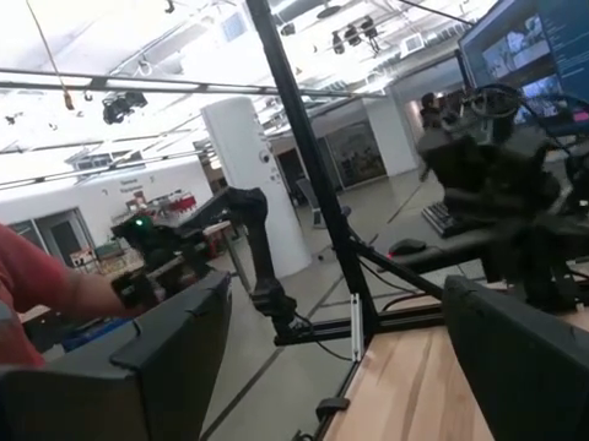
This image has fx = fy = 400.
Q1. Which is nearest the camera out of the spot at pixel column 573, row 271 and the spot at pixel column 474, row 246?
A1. The spot at pixel column 573, row 271

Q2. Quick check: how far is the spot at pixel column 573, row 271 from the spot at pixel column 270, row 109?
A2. 462.5 cm

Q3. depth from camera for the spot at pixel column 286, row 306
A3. 103.2 cm

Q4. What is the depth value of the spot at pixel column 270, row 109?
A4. 506.6 cm

